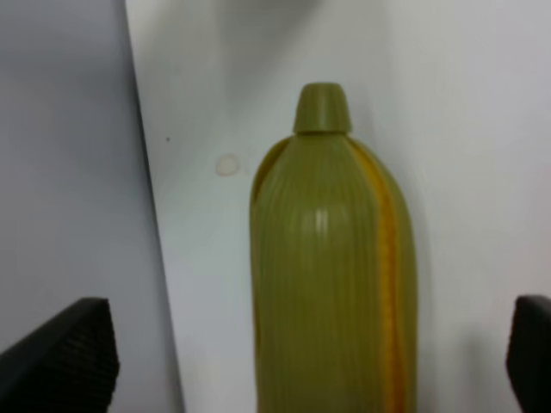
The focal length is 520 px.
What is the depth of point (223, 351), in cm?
21.1
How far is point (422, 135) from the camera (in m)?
0.172
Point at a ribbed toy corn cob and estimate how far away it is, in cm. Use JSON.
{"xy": [331, 285], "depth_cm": 13.4}
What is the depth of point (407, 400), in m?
0.143
